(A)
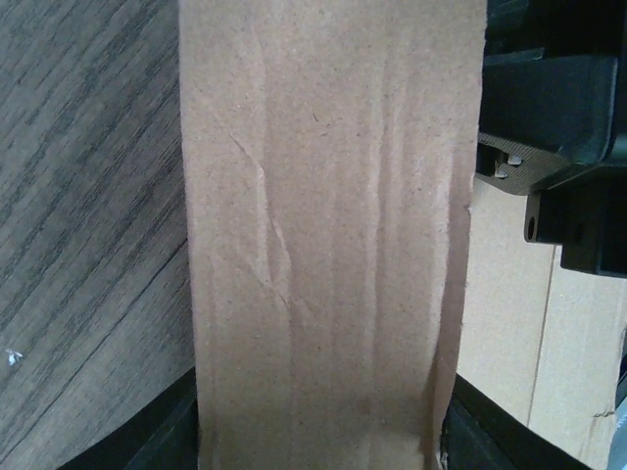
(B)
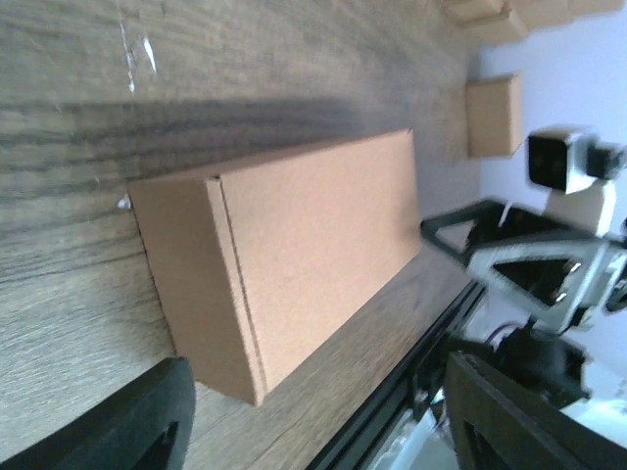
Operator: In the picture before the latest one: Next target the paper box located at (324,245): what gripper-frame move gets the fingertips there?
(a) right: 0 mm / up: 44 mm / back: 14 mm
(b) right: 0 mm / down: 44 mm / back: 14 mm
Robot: a
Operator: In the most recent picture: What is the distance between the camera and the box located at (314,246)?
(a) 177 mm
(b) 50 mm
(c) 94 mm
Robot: a
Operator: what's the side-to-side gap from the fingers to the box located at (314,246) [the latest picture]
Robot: left: 2 mm
